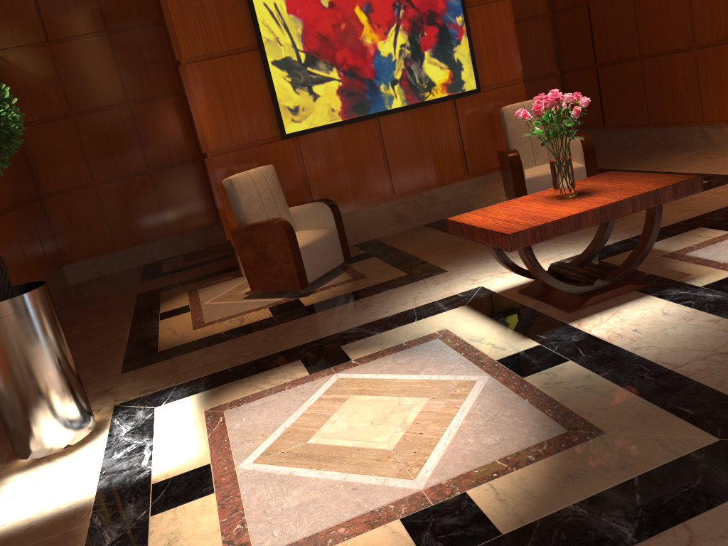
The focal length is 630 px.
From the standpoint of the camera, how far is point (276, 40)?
5.47 m

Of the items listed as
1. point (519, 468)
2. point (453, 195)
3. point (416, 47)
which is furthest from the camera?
point (453, 195)

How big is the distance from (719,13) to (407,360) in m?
5.32

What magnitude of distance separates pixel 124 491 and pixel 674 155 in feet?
21.0

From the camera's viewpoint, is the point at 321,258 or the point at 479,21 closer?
the point at 321,258

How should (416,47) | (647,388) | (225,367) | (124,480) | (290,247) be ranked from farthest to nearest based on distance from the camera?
1. (416,47)
2. (290,247)
3. (225,367)
4. (124,480)
5. (647,388)

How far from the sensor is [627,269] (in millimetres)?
3418

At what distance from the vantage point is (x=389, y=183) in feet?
19.9

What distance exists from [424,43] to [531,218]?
10.5 ft

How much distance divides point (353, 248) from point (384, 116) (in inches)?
50.1

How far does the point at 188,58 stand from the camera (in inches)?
211

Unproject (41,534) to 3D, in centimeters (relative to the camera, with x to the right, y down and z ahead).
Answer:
(-122, 109, 238)

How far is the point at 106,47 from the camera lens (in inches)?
280

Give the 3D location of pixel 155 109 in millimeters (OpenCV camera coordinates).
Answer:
(-2438, -1620, 7361)

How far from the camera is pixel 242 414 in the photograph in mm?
3009

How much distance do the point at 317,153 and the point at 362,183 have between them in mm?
523

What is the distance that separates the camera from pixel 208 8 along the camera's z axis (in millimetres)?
5328

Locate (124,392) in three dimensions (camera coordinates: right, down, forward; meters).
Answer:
(-1.39, 0.83, 3.64)

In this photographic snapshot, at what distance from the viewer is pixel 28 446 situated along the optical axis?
9.94ft

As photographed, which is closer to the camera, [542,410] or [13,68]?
[542,410]

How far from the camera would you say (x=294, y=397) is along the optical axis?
3.05m

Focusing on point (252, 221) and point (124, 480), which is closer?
point (124, 480)

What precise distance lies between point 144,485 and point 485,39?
5074mm
